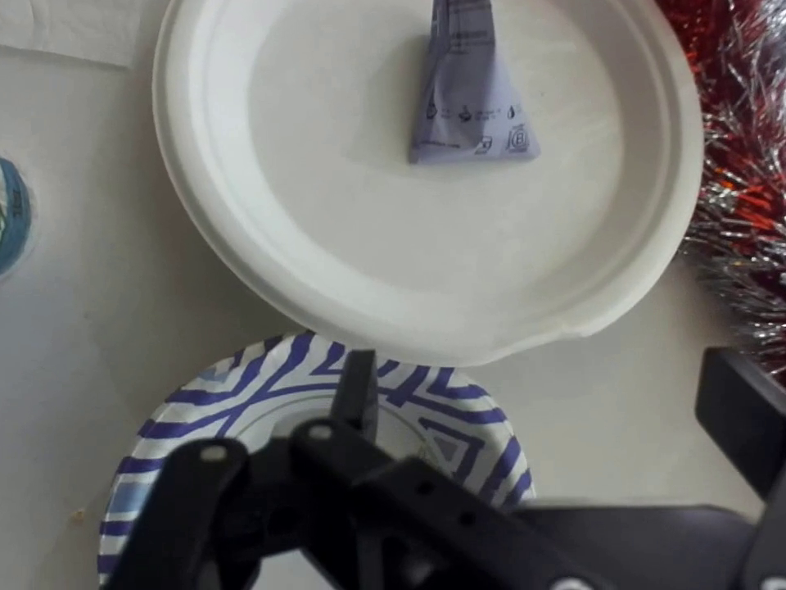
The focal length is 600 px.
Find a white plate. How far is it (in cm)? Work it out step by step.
Pixel: (343, 222)
Endpoints: (173, 183), (699, 183)
Span in pixels = 699 - 173 = 526 px
Actual span ≈ 20.4 cm
Distance from the camera = focal length * actual span / span in pixels = 600 * 20.4 / 526 = 23.3 cm
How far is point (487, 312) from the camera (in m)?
0.234
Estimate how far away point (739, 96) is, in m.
0.265
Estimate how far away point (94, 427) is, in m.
0.227
